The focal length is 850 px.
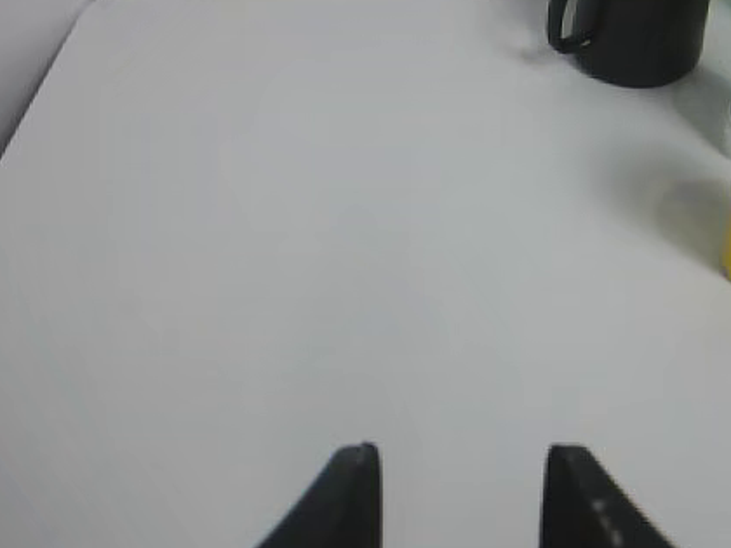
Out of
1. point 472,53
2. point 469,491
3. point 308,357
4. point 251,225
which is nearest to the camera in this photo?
point 469,491

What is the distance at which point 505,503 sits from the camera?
0.37 m

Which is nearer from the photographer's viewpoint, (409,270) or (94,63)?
(409,270)

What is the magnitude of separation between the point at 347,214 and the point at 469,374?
0.440 ft

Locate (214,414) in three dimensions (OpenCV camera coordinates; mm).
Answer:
(-70, 67, 412)

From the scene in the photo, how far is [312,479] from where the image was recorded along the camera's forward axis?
0.38 meters

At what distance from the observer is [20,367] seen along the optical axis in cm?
44.1

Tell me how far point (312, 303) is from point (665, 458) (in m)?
0.19

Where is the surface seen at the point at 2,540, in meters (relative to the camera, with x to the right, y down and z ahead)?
(-0.152, 0.112, 0.378)

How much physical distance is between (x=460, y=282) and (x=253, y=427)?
0.437 ft

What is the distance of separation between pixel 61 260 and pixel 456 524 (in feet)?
0.88

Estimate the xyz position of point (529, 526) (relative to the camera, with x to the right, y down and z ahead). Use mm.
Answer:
(70, 108, 360)

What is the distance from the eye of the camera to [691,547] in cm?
34.7

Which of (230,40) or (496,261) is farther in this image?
(230,40)

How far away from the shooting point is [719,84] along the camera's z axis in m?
0.57

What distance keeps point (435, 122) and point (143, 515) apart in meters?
0.30

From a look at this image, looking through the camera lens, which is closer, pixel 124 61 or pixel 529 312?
pixel 529 312

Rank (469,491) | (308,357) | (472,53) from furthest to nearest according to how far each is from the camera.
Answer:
(472,53), (308,357), (469,491)

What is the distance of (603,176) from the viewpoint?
0.51 metres

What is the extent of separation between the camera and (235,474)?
0.39 metres

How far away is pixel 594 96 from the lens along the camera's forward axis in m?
0.57

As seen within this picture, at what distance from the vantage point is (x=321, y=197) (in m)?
0.51

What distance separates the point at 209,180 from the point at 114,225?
0.202 feet
